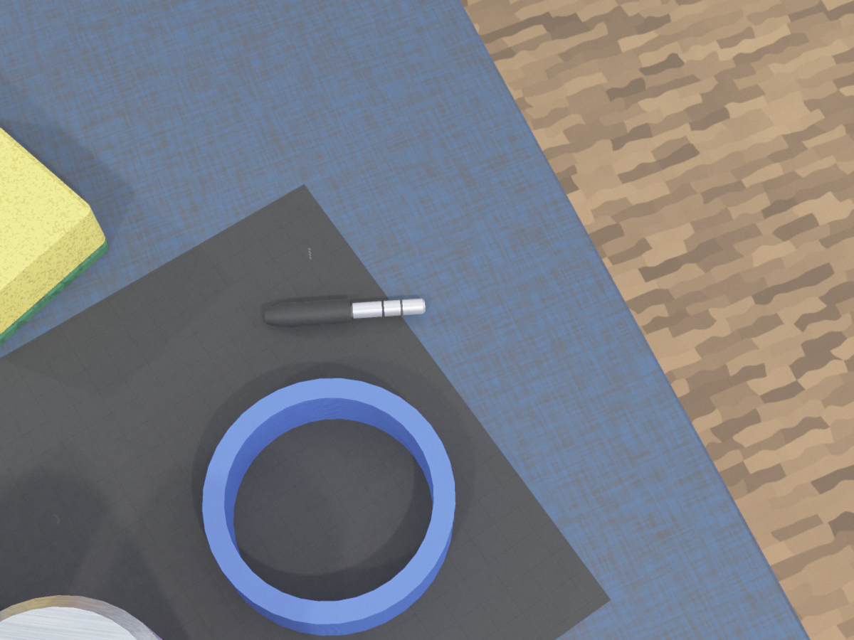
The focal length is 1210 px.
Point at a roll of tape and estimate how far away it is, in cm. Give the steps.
Position in the image: (290, 416)
Edge pixels: (204, 488), (452, 524)
Apparent span = √((452 - 204)² + (524 - 488)²) = 251 px
Actual span ≈ 9.1 cm
Depth = focal length · actual span / apparent span = 1210 · 9.1 / 251 = 43.9 cm
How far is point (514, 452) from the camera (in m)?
0.472
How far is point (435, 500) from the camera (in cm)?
43.9
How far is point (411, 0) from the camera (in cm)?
56.0
